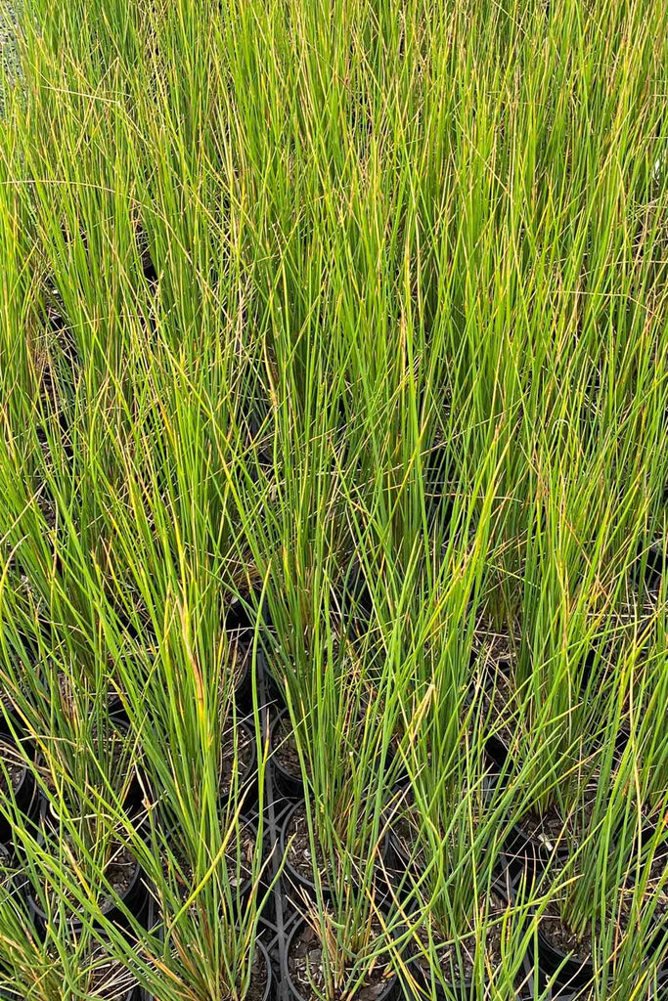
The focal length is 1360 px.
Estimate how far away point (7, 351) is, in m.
1.902
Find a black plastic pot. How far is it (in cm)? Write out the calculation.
Position in the image: (110, 912)
Edges: (30, 910), (149, 900)
Size in the image = sqrt((149 - 30)**2 + (910 - 900)**2) = 119 px
Physical size ~ 14.5 cm
Distance from the camera = focal length * physical size / size in the image = 1360 * 14.5 / 119 = 165.7 cm
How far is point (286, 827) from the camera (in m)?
1.727
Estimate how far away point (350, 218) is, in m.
1.945
